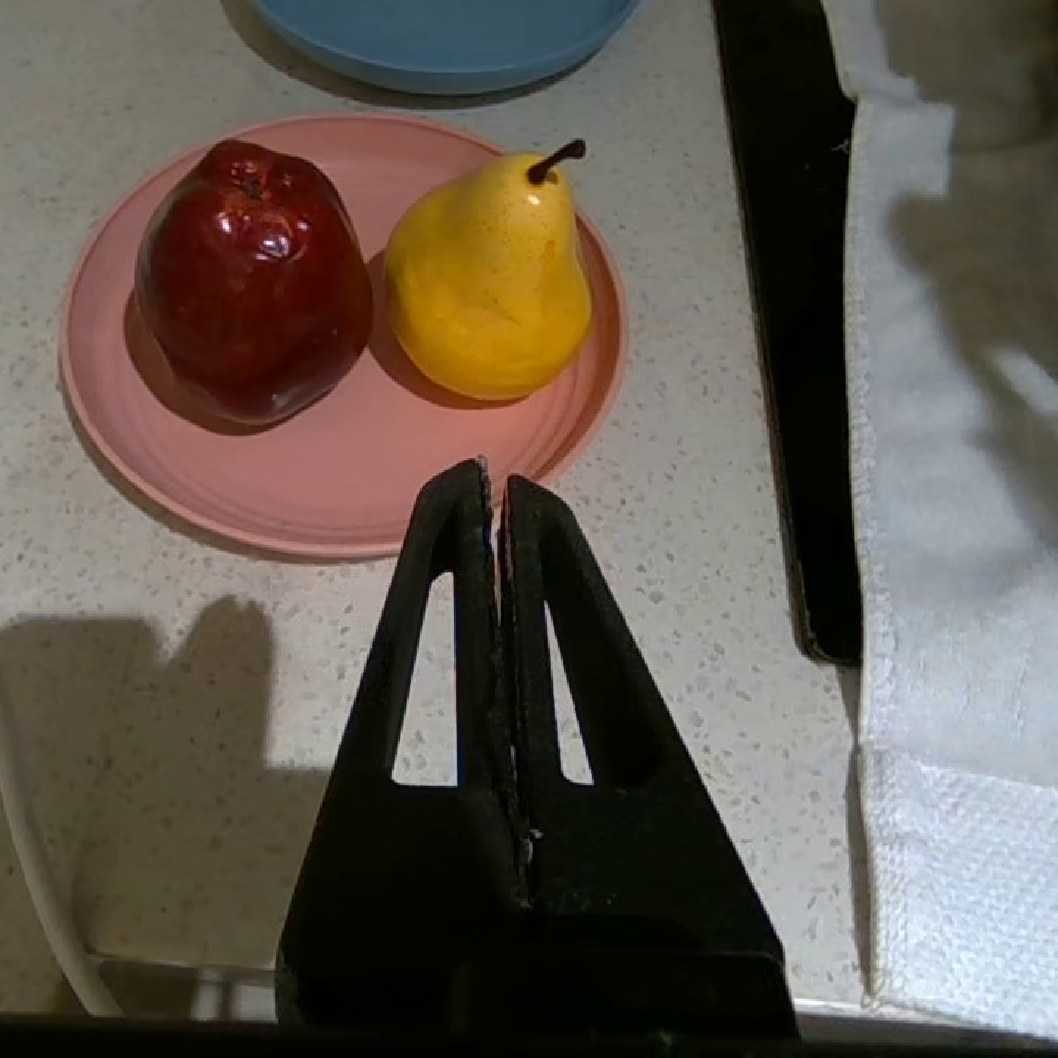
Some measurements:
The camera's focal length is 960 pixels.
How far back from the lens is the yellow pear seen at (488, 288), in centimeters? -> 29.3 cm.
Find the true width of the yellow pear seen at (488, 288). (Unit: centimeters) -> 6.3 cm.
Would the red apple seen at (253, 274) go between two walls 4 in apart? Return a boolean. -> True
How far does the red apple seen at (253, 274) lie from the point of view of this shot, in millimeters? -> 272 mm.
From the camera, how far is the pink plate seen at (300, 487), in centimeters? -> 32.3 cm.
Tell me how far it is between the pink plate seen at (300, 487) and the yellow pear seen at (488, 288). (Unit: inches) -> 3.5 in.
